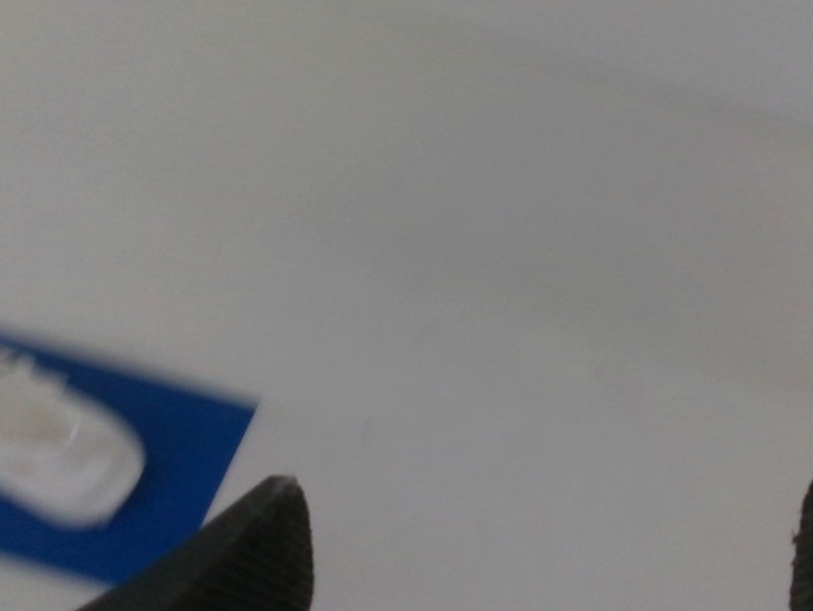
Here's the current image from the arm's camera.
Seen from the wrist camera, the shoe near (25, 436) is offset from the fingertips by 23 cm left.
Along where the gripper points, the separation between its tips and the shoe near (25, 436) is 23 cm.
